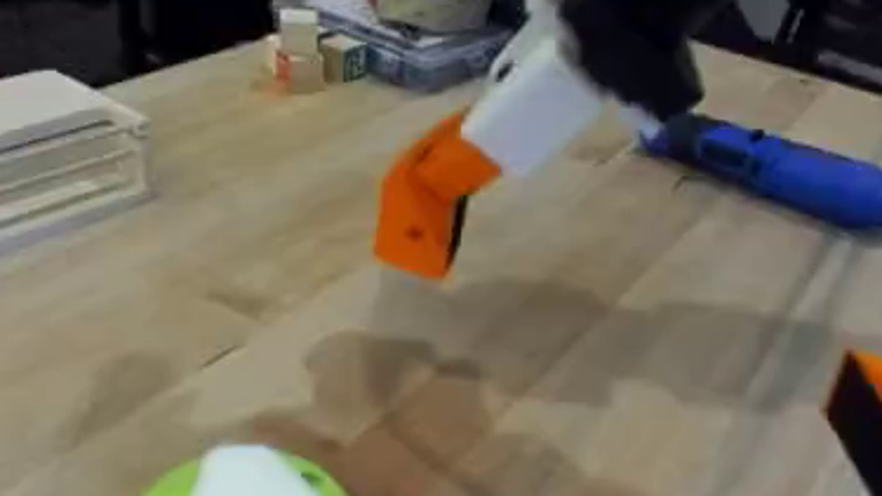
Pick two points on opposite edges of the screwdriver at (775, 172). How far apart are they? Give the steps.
Physical size ~ 4.4 cm
Edge pixels: (767, 198), (786, 140)
Size in pixels = sqrt((786 - 767)**2 + (198 - 140)**2) = 61 px
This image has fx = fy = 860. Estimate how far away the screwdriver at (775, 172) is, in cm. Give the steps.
Distance = focal length * physical size / size in pixels = 860 * 4.4 / 61 = 62.0 cm
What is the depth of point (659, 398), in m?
0.450
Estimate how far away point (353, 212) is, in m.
0.570
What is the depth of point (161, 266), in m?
0.497
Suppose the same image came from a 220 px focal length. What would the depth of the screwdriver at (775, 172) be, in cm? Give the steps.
Distance = focal length * physical size / size in pixels = 220 * 4.4 / 61 = 15.9 cm
